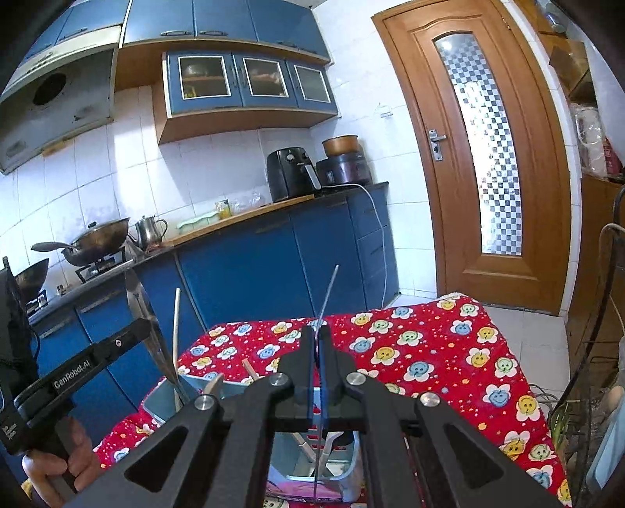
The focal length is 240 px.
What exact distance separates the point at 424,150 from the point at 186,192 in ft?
4.283

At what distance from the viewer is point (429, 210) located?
49.34 inches

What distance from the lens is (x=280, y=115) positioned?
3.801ft

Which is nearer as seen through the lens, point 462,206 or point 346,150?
point 462,206

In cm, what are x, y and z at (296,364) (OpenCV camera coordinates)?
(-0.6, 3.7, 9.0)

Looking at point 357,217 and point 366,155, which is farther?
point 366,155

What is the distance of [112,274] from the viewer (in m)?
0.501

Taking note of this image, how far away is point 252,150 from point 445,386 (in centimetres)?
148.0

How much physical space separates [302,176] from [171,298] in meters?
0.851

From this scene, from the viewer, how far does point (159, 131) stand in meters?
0.833

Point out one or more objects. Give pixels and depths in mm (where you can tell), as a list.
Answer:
- red flowered cloth (430,352): 290 mm
- thin metal utensil (327,293)
- wok (98,240)
- wooden door (481,156): 908 mm
- air fryer (291,172): 1133 mm
- light blue utensil holder (188,391): 207 mm

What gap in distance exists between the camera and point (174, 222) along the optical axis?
1046mm

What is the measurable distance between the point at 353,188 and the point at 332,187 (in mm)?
143

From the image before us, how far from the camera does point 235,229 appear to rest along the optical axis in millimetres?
773

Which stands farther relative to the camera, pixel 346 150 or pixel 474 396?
pixel 346 150

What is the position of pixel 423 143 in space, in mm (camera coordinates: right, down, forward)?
(613, -712, 1095)

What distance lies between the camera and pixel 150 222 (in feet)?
2.915

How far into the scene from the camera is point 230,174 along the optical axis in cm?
122.5
